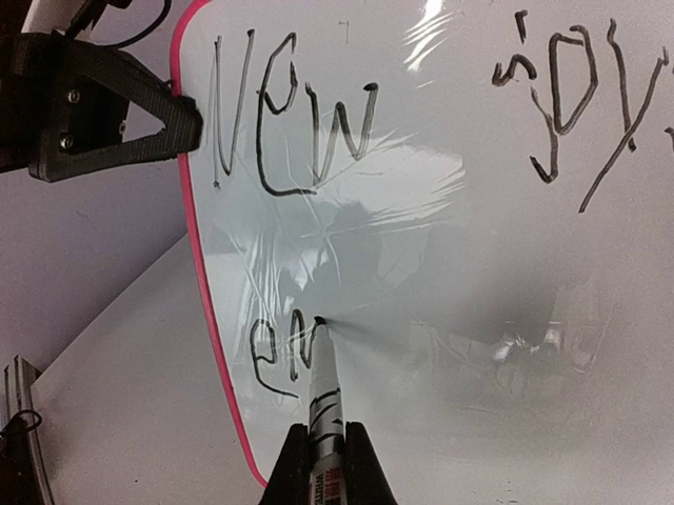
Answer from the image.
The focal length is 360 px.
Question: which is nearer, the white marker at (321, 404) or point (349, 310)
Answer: The white marker at (321, 404) sits closer.

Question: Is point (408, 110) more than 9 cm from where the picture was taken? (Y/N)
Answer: Y

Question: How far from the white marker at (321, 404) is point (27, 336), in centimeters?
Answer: approx 51.6 cm

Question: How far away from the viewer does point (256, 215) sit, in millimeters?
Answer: About 151 mm.

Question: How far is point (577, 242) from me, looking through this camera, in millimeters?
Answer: Close to 107 mm.

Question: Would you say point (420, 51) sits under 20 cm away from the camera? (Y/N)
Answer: Y

